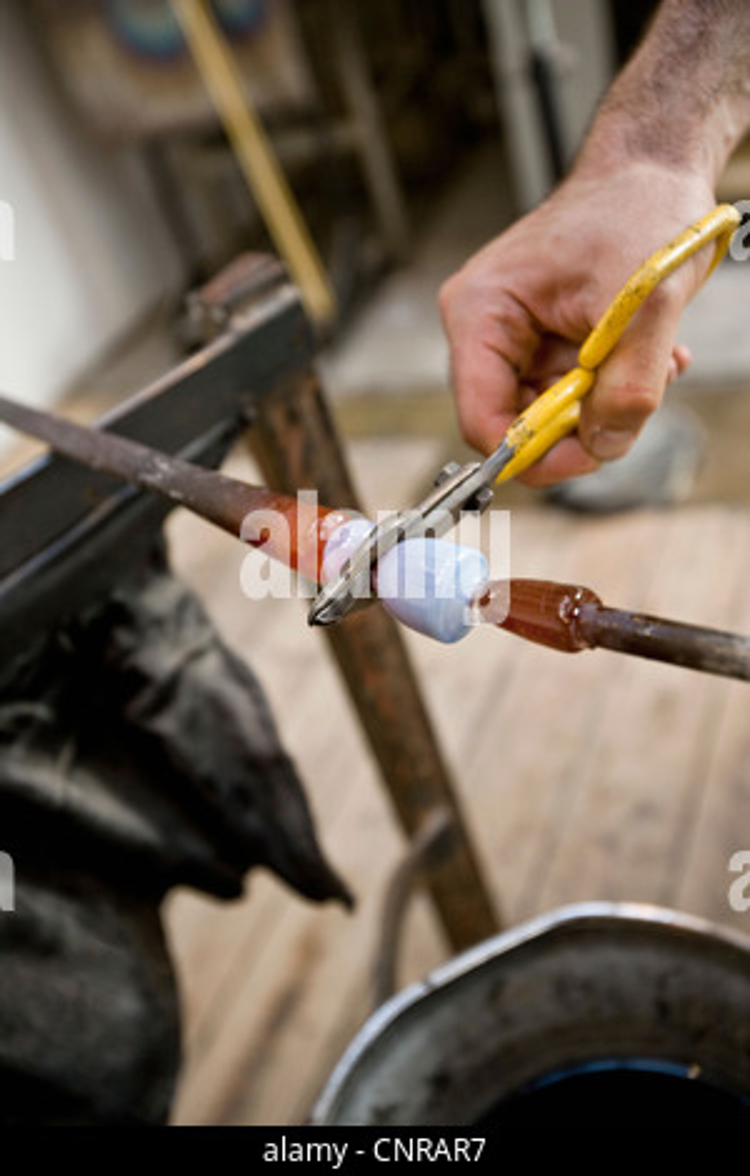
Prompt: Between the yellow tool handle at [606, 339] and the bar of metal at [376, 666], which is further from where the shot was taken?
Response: bar of metal

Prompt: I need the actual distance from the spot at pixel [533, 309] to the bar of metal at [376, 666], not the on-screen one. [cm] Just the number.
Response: 26.2

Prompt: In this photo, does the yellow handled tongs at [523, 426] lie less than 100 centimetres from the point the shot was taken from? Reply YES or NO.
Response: YES

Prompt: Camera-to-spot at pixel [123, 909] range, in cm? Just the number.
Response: 77.3

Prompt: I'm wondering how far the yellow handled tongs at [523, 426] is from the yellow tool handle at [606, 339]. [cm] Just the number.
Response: 4.9

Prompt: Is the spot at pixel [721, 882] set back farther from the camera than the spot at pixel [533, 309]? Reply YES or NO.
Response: YES

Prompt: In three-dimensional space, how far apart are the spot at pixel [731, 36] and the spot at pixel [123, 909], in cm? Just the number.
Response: 51.1

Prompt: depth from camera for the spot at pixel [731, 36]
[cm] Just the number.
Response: 68.1

